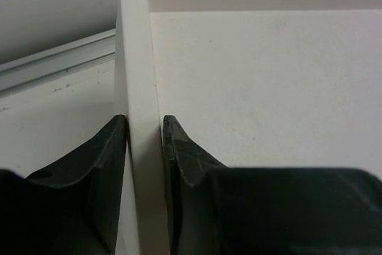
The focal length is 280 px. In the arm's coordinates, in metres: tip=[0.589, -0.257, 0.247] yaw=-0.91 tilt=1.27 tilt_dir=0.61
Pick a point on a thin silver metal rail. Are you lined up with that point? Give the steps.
Thin silver metal rail: at (16, 69)
Going straight down, the gripper lands at: (143, 121)
Gap right in the picture: about -0.165 m
Gap up in the picture: about 0.142 m
Picture right, in the arm's axes = (cos(yaw), sin(yaw)) = (cos(-0.91), sin(-0.91)) = (0.614, -0.790)
Picture up, in the arm's axes = (-sin(yaw), cos(yaw)) = (0.790, 0.614)
Move = gap right * picture right + gap up * picture up = -0.165 * (0.614, -0.790) + 0.142 * (0.790, 0.614) = (0.011, 0.218) m
Goal = tip + move = (0.589, -0.257) + (0.011, 0.218) = (0.600, -0.039) m
Length of the move = sqrt(0.011^2 + 0.218^2) = 0.218 m
Lined up (within 0.02 m)? 0.218 >= 0.02, so no
